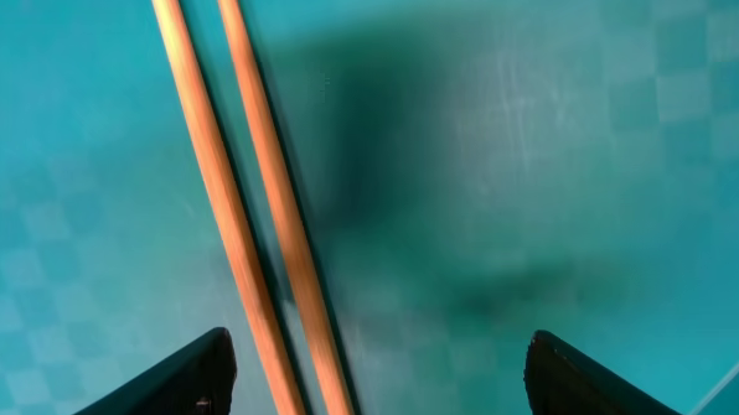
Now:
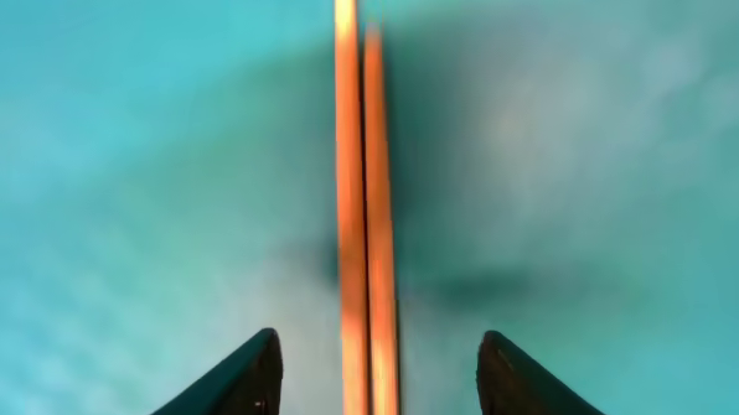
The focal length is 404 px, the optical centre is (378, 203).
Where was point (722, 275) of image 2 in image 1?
[702, 221]
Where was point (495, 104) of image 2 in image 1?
[488, 43]
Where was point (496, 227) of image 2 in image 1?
[486, 169]
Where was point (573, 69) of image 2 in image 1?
[565, 10]
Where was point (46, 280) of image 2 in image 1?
[13, 222]
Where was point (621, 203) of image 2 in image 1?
[609, 147]
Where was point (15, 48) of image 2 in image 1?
out of view
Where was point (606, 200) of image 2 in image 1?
[595, 143]
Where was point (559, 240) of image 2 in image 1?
[548, 184]
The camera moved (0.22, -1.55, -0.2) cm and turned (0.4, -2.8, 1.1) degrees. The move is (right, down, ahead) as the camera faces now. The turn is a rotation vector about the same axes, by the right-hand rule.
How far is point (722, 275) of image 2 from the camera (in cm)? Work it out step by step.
Match in image 1: (702, 221)
Lens distortion: small
Corrected for the turn = (702, 221) rotated by (-0.4, 2.8, -1.1) degrees = (736, 218)
Parallax in y = 218 - 275 = -57 px
Pixels from centre = 218 - 203 = 15 px
Depth = (focal length * move down - pixels from centre * move ahead) / parallax = (404 * (-1.55) - 15 * (-0.2)) / (-57) = (-626.2 - (-3)) / (-57) = -623.2 / (-57) = 10.9 cm
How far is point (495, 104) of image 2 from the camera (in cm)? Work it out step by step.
Match in image 1: (488, 43)
Lens distortion: small
Corrected for the turn = (488, 43) rotated by (-0.4, 2.8, -1.1) degrees = (506, 42)
Parallax in y = 42 - 104 = -62 px
Pixels from centre = 42 - 203 = -161 px
Depth = (focal length * move down - pixels from centre * move ahead) / parallax = (404 * (-1.55) - (-161) * (-0.2)) / (-62) = (-626.2 - 32.2) / (-62) = -658.4 / (-62) = 10.6 cm
